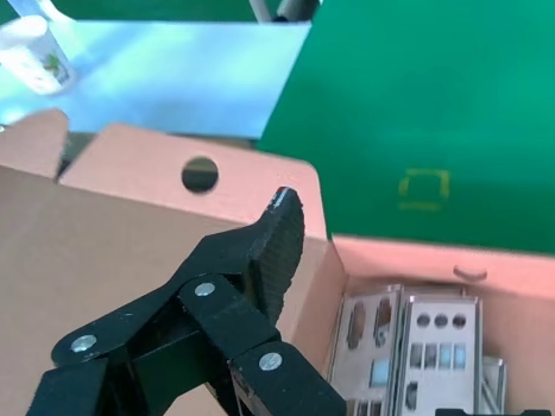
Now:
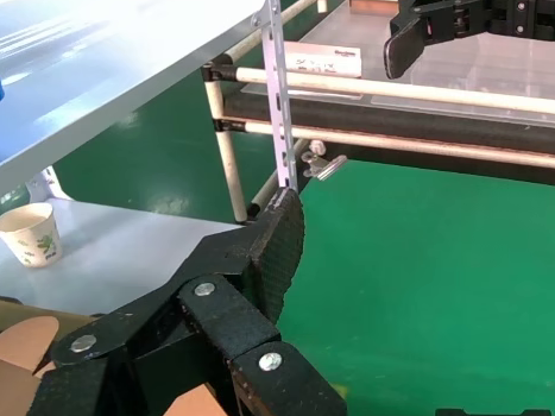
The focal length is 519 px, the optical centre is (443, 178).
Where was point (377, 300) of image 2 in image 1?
[465, 69]
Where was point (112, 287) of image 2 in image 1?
[141, 106]
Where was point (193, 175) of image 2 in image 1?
[205, 8]
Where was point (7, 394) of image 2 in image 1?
[29, 205]
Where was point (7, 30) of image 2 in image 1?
out of view
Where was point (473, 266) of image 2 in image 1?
out of view
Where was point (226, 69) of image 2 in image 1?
out of view
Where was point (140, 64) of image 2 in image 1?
out of view
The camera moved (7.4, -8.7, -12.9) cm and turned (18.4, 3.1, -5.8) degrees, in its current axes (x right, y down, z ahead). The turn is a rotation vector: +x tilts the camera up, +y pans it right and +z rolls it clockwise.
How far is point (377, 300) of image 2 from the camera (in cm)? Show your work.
In image 1: (465, 69)
Lens distortion: small
Corrected for the turn = (465, 69) rotated by (-18.4, -3.1, 5.8) degrees = (439, 239)
Shift in x = 439 - 377 = 62 px
Pixels from centre = 439 - 443 = -4 px
Depth = (focal length × move right - pixels from centre × move ahead) / shift = (519 × 7.4 - (-4) × (-12.9)) / 62 = (3840.6 - 51.6) / 62 = 3789 / 62 = 61.1 cm
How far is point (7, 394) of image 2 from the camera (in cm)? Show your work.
In image 1: (29, 205)
Lens distortion: small
Corrected for the turn = (29, 205) rotated by (-18.4, -3.1, 5.8) degrees = (-56, 336)
Shift in x = -56 - 7 = -63 px
Pixels from centre = -56 - 443 = -499 px
Depth = (focal length × move right - pixels from centre × move ahead) / shift = (519 × 7.4 - (-499) × (-12.9)) / (-63) = (3840.6 - 6437.1) / (-63) = -2596.5 / (-63) = 41.2 cm
